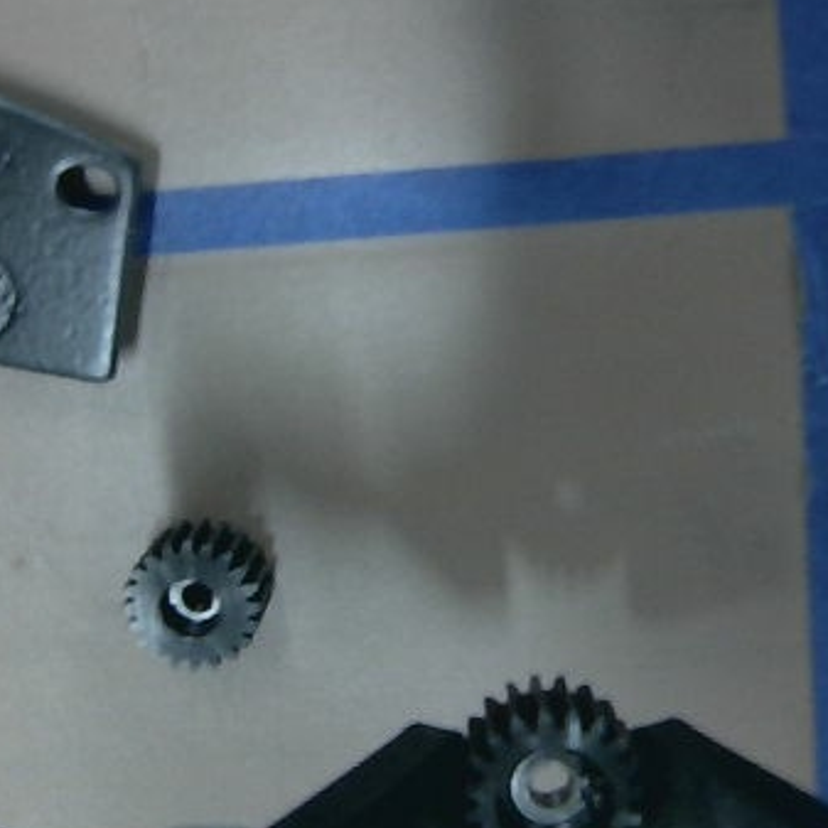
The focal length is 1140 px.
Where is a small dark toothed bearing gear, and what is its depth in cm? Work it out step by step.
Position in the image: (200, 585)
Edge pixels: (159, 652), (238, 534)
Span in the image = √((238 − 159)² + (652 − 534)²) = 142 px
Real span ≈ 2.2 cm
Distance from the camera = focal length × real span ÷ span in the image = 1140 × 2.2 ÷ 142 = 17.7 cm
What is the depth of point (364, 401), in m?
0.183
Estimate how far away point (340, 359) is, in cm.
18.2
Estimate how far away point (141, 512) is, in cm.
18.7
